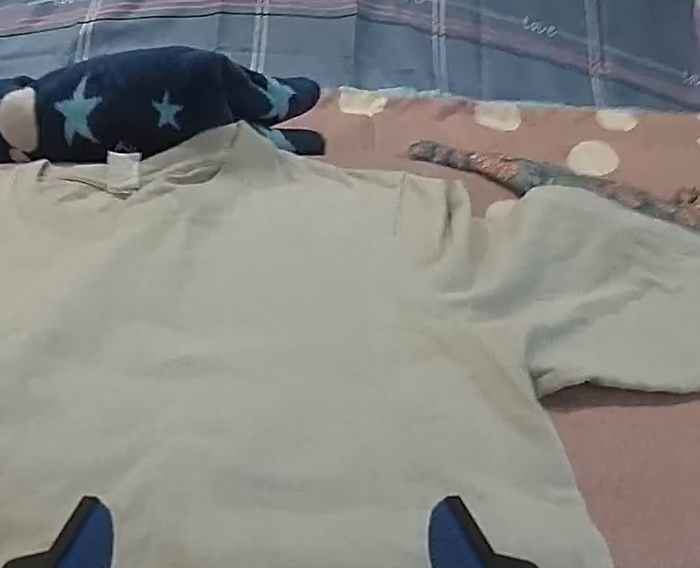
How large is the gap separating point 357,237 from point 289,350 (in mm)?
104

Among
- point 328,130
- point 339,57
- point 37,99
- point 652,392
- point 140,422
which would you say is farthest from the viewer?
point 339,57

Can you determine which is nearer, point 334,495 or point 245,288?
point 334,495

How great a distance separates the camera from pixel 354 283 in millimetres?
299

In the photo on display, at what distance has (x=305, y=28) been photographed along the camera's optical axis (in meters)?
0.898

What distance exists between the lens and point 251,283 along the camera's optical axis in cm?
29.2

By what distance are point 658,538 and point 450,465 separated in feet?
0.310

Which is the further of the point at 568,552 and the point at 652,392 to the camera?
the point at 652,392

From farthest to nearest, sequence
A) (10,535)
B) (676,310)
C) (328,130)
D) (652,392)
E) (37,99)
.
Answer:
(328,130) > (37,99) > (676,310) > (652,392) > (10,535)

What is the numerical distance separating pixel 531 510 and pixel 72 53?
3.256ft

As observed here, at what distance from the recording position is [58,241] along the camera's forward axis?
315 mm

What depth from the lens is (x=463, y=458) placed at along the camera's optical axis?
8.24 inches

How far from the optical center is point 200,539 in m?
0.171

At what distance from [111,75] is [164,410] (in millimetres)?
309

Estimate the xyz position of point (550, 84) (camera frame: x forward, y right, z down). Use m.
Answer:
(0.948, 0.366, -0.364)

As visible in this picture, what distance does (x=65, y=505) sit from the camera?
0.172m

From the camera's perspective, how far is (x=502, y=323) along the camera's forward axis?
27.8cm

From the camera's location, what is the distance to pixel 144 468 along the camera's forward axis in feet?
0.629

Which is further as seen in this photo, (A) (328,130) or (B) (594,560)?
(A) (328,130)

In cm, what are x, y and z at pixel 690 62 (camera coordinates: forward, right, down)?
(97.8, 71.7, -47.5)

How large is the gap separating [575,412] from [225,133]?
0.293m

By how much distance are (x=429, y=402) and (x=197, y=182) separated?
23.1cm

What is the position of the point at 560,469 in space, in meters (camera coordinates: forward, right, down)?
(0.205, 0.084, 0.069)
